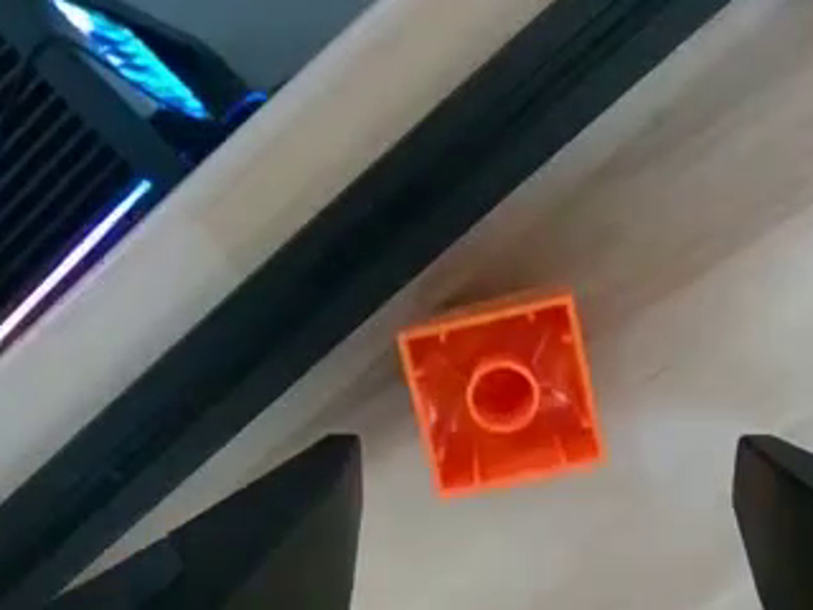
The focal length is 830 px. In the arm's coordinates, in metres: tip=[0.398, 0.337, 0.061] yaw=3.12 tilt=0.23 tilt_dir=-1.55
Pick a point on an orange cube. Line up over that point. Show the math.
Orange cube: at (501, 390)
Where the gripper would land: (536, 403)
Offset right in the image: about -0.006 m
Offset up in the image: about 0.002 m
Image right, in the arm's axes = (cos(yaw), sin(yaw)) = (cos(3.12), sin(3.12)) = (-1.000, 0.022)
Image up, in the arm's axes = (-sin(yaw), cos(yaw)) = (-0.022, -1.000)
Move = offset right * image right + offset up * image up = -0.006 * (-1.000, 0.022) + 0.002 * (-0.022, -1.000) = (0.006, -0.002) m
Goal = tip + move = (0.398, 0.337) + (0.006, -0.002) = (0.404, 0.335) m
Length of the move = sqrt(0.006^2 + (-0.002)^2) = 0.006 m
Already lined up (within 0.02 m)? 0.006 < 0.02, so yes
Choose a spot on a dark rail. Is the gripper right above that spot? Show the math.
Dark rail: at (417, 161)
Where the gripper would land: (536, 403)
Offset right in the image: about -0.021 m
Offset up in the image: about 0.043 m
Image right, in the arm's axes = (cos(yaw), sin(yaw)) = (cos(3.12), sin(3.12)) = (-1.000, 0.022)
Image up, in the arm's axes = (-sin(yaw), cos(yaw)) = (-0.022, -1.000)
Move = offset right * image right + offset up * image up = -0.021 * (-1.000, 0.022) + 0.043 * (-0.022, -1.000) = (0.020, -0.043) m
Goal = tip + move = (0.398, 0.337) + (0.020, -0.043) = (0.418, 0.294) m
Length of the move = sqrt(0.020^2 + (-0.043)^2) = 0.047 m
Lined up (within 0.02 m)? 0.047 >= 0.02, so no
